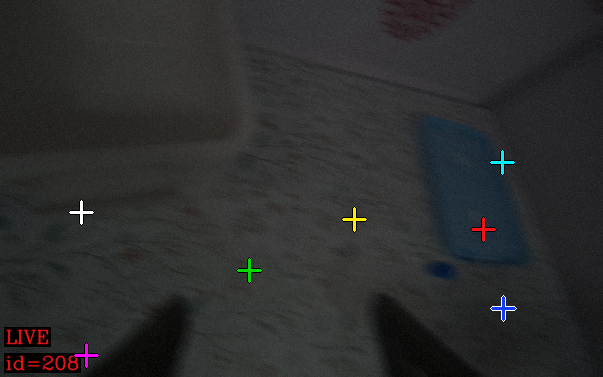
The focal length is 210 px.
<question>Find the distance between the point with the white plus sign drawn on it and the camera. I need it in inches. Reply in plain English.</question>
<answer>From where the picture was taken, the point with the white plus sign drawn on it is about 6.6 inches away.</answer>
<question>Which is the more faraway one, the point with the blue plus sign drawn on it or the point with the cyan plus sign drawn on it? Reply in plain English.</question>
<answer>Of the two, the point with the blue plus sign drawn on it and the point with the cyan plus sign drawn on it, the farther is the point with the cyan plus sign drawn on it.</answer>
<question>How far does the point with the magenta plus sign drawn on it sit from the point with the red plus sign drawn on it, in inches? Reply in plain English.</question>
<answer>Taking depth into account, the point with the red plus sign drawn on it and the point with the magenta plus sign drawn on it are 28.6 inches apart.</answer>
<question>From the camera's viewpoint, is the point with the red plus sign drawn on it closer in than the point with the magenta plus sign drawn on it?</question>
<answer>nope</answer>
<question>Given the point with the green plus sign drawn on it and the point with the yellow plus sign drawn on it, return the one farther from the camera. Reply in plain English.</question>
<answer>Of the point with the green plus sign drawn on it and the point with the yellow plus sign drawn on it, the one with the larger depth is the point with the yellow plus sign drawn on it.</answer>
